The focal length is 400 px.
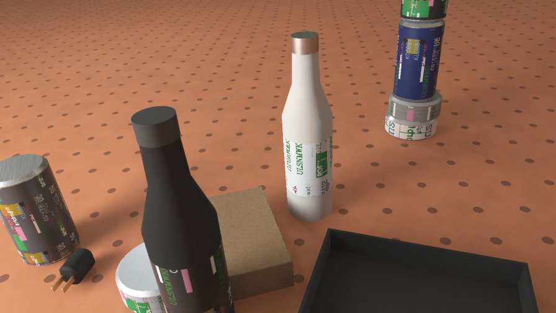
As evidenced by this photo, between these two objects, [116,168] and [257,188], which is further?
[116,168]

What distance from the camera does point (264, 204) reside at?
1.636ft

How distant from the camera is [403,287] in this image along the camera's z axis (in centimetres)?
41.8

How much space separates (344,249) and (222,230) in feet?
0.466

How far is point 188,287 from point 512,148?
559 mm

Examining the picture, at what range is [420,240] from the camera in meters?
0.479

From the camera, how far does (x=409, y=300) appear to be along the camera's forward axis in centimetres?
40.4

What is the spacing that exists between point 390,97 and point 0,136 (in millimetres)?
756

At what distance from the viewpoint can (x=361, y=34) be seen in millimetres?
1279

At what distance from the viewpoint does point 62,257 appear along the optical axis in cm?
48.6

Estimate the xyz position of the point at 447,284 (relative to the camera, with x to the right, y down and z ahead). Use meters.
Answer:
(0.175, 0.132, 0.418)

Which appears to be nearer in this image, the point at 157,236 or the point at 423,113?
the point at 157,236

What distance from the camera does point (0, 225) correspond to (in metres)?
0.556

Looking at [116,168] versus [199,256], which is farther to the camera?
[116,168]

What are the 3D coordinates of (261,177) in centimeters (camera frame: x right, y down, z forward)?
(-2.5, 3.3, 61.5)

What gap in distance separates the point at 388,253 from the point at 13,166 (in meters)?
0.428

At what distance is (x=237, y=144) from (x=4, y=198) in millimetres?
365

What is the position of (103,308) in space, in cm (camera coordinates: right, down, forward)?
(-18.3, 15.9, 42.4)

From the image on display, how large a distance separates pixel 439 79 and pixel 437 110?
0.963 feet

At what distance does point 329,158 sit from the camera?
48.6 cm

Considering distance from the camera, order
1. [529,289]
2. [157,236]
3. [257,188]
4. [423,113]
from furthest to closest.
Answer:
[423,113], [257,188], [529,289], [157,236]

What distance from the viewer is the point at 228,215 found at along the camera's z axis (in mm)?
483

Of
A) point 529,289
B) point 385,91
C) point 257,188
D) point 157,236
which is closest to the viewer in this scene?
point 157,236
